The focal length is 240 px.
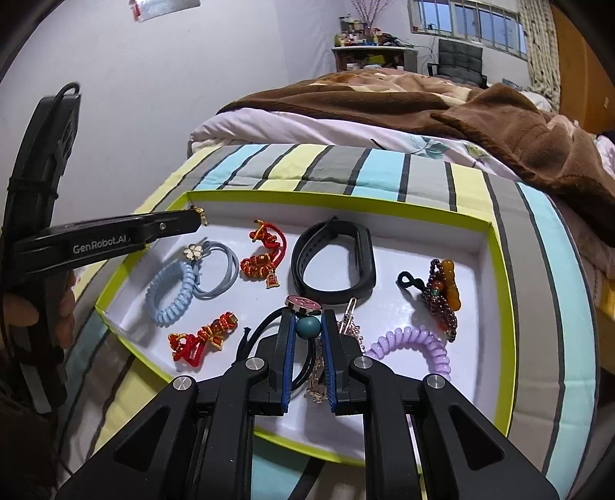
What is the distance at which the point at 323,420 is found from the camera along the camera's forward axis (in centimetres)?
10.1

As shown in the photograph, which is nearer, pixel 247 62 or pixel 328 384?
pixel 328 384

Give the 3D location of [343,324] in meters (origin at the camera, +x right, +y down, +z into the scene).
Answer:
(0.021, 0.037, 0.127)

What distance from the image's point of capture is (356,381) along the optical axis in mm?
72

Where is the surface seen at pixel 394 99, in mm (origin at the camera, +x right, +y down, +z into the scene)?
(233, -418, 487)

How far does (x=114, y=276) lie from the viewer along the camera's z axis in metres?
0.155

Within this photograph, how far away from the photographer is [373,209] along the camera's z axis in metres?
0.161

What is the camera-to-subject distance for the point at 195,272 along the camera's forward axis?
0.174m

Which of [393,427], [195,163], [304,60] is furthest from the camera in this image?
[304,60]

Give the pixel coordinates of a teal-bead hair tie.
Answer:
(308,327)

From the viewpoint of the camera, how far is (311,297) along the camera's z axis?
139 millimetres

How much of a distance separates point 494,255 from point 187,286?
21.6 cm

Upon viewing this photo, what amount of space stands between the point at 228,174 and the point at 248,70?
144.6 cm

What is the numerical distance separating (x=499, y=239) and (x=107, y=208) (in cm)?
140.1

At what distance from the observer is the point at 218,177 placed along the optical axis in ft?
0.939

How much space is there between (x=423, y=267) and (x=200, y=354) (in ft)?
0.516

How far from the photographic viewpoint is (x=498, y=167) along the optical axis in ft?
0.937
